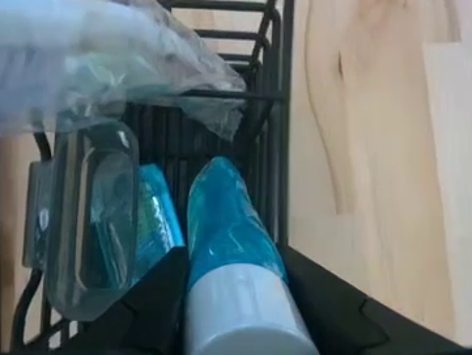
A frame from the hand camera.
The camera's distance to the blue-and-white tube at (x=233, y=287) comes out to 7.2 cm.
